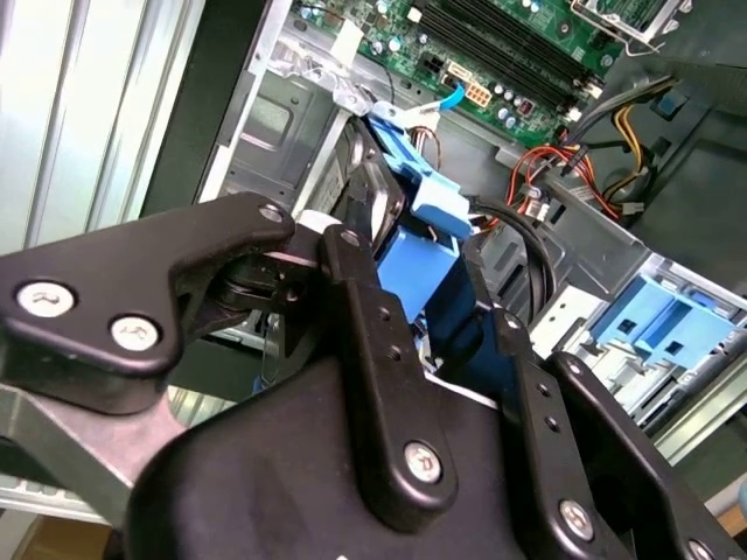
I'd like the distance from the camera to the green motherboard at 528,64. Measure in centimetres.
33.0
